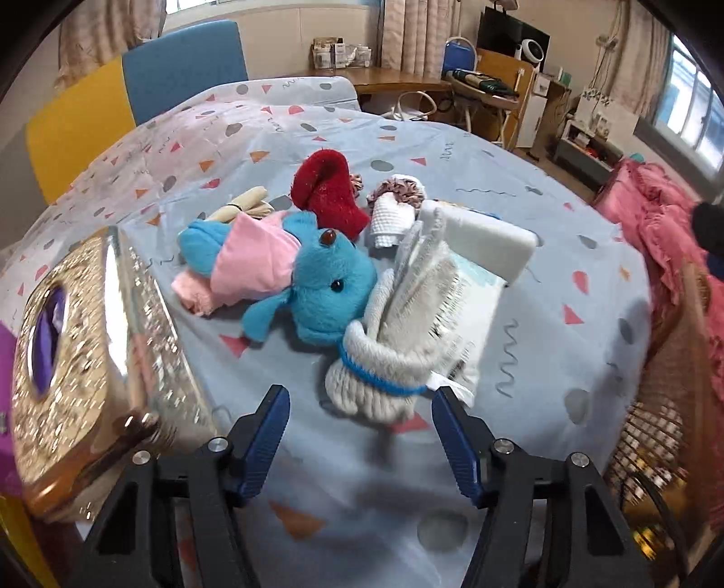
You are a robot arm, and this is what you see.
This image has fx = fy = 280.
Input: i need the depth for pixel [254, 139]
Measure in cm. A rough figure will do. Just the number.
Output: 33
Input: Report the point-to-point distance between pixel [254, 139] and pixel [324, 187]. Measure in cm. A rough figure will do. Just the number.
Output: 25
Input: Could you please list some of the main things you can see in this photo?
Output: Plush toy, bundled glove, shiny gold box, patterned cloth, curtains, gripper fingers.
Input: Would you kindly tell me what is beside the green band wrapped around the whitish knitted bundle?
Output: The band around the whitish knitted bundle is actually blue, not green, and the blue plush toy is beside it.
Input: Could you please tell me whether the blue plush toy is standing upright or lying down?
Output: The blue plush toy is lying down.
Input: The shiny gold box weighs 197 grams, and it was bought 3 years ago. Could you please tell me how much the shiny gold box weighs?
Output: The shiny gold box weighs 197 grams.
Input: Can you estimate how far the fuzzy blue plush near [326, 290] is from pixel [408, 318]? Measure in cm. A rough figure will do. Just the number.
Output: 5
